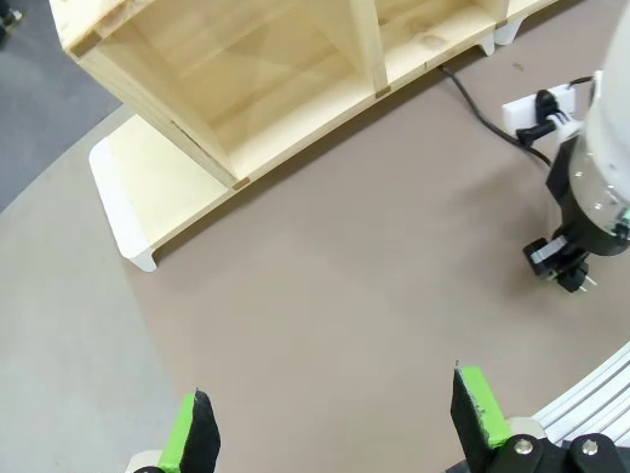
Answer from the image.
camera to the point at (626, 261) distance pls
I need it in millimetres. About 431 millimetres.
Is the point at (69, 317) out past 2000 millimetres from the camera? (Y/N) N
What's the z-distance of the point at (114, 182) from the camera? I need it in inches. Looks like 21.7 inches.
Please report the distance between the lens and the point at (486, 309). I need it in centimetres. Maybe 46.1 centimetres.
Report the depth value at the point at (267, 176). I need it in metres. 0.560 metres, roughly.
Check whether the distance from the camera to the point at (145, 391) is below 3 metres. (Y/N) Y
